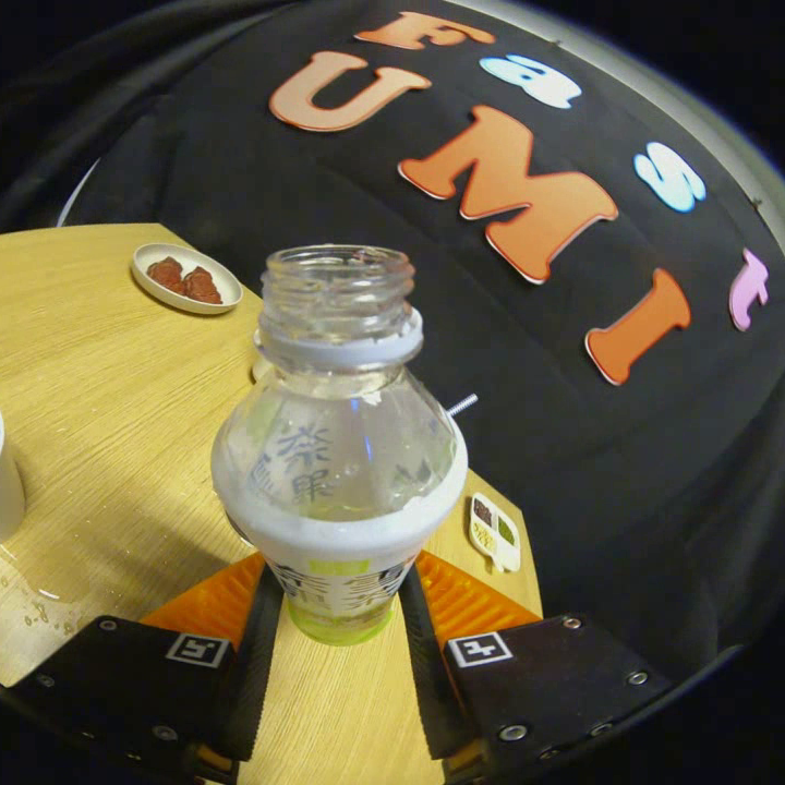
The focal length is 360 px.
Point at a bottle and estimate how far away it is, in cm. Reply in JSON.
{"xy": [340, 461], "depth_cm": 7.3}
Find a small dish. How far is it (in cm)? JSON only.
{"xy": [152, 252], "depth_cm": 51.0}
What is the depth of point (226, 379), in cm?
44.6
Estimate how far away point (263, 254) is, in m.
0.653
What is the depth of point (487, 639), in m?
0.070
